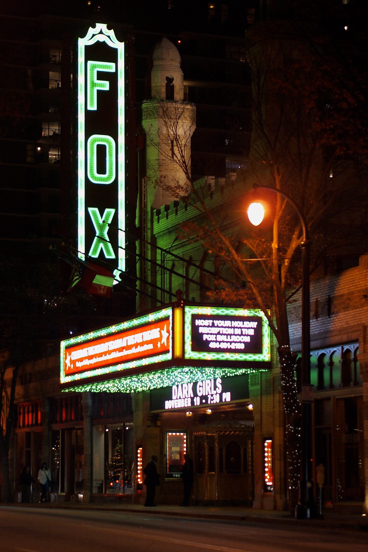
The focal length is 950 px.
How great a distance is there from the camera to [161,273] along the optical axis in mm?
38594

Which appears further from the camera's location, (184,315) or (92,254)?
(92,254)

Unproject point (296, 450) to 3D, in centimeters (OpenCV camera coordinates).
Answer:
(294, 455, 2483)

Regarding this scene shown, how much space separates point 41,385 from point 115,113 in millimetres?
18984

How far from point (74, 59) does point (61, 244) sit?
6.99m

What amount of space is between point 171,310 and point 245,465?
8128mm

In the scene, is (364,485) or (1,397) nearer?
(364,485)

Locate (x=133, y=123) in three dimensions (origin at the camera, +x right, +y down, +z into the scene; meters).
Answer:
(-1.85, -5.56, 34.78)

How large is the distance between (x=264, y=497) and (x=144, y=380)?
702 cm

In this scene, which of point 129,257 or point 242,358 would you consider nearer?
point 242,358

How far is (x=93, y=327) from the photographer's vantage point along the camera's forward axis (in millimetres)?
35188

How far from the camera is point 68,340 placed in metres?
37.5

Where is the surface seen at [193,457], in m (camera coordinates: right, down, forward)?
(0.35, 6.87, 36.12)

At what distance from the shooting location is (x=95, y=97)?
113ft

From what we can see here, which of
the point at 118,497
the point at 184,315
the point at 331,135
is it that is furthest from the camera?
the point at 118,497

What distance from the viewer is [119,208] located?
34.0 metres

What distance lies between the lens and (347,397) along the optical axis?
2634 cm

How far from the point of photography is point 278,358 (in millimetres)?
28875

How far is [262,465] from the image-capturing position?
3003cm

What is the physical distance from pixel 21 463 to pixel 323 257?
2968cm

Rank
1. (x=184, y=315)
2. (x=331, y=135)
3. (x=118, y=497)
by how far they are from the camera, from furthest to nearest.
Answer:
(x=118, y=497) → (x=184, y=315) → (x=331, y=135)

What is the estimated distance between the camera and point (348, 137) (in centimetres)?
2312

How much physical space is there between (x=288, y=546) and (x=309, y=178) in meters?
15.9
